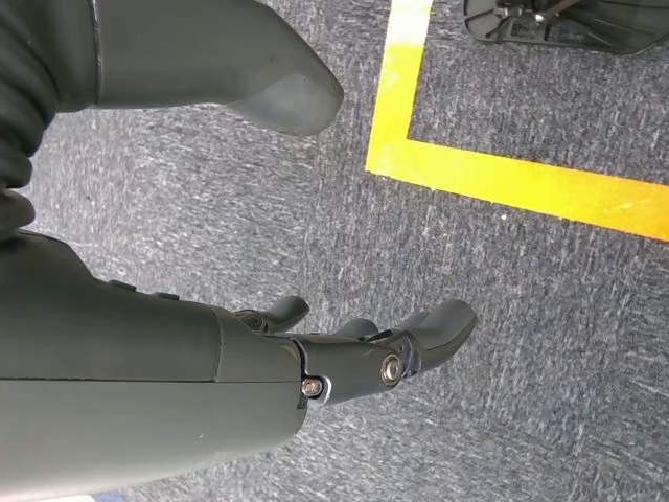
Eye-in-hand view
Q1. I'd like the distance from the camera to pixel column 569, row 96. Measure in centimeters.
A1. 61.6 cm

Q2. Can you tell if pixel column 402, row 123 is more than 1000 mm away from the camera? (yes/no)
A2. no

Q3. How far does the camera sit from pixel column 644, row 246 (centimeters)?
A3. 59.9 cm

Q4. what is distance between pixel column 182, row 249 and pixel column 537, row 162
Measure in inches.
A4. 29.5 in

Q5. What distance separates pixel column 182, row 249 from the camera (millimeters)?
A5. 1022 mm

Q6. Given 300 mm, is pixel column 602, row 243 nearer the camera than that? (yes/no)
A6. no

